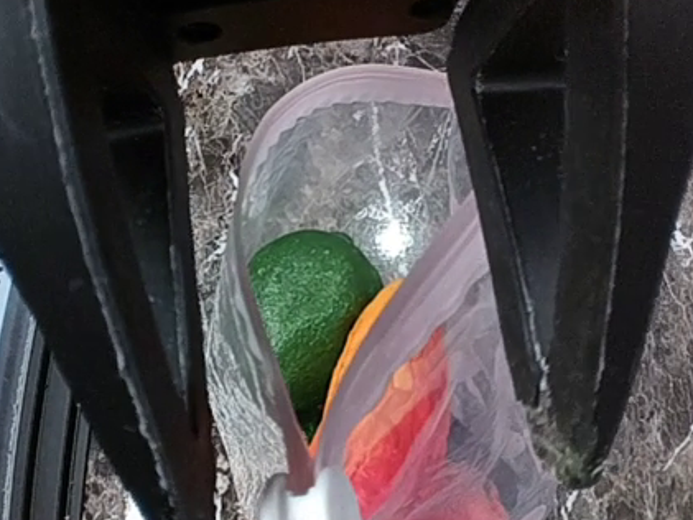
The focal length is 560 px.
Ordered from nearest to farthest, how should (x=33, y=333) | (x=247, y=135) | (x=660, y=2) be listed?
(x=660, y=2)
(x=33, y=333)
(x=247, y=135)

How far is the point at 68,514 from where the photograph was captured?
1.102 ft

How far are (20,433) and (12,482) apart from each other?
3.7 cm

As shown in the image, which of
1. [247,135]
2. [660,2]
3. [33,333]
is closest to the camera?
[660,2]

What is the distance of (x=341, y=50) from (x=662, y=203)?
0.469 meters

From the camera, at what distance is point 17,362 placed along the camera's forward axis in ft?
1.198

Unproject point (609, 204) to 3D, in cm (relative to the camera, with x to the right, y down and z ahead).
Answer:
(2.5, -0.5, 4.9)

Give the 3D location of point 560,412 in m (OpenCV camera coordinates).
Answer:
(0.026, 0.018, 0.063)

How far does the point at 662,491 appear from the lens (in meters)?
0.356

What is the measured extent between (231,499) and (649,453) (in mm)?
307

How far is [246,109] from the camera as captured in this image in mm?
453

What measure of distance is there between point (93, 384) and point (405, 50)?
48.0 cm

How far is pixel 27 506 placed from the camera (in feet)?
1.087

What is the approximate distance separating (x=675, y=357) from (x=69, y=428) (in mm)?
464

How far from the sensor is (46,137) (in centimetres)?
4.2

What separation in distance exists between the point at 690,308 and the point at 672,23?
45.3 centimetres

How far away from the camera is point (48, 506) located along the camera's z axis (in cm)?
33.2

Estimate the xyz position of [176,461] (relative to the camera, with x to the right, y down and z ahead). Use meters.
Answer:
(-0.019, 0.023, 0.060)

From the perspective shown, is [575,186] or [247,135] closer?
[575,186]

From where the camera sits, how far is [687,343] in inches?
15.69

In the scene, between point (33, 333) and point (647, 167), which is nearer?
point (647, 167)

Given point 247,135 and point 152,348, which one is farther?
point 247,135

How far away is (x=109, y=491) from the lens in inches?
13.42
